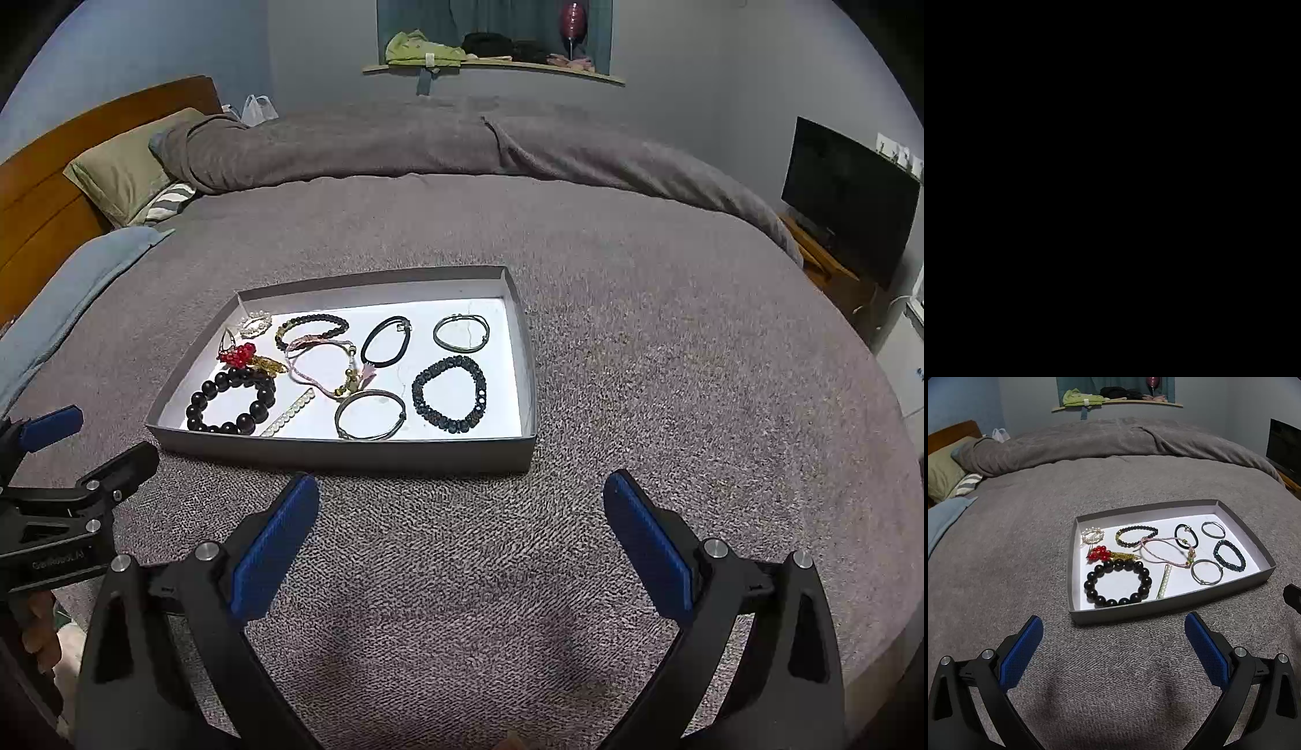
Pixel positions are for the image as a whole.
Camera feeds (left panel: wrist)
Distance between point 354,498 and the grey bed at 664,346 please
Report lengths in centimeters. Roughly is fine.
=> 28
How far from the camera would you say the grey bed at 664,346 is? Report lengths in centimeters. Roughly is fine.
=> 28
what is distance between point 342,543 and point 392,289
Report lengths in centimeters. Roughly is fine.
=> 24
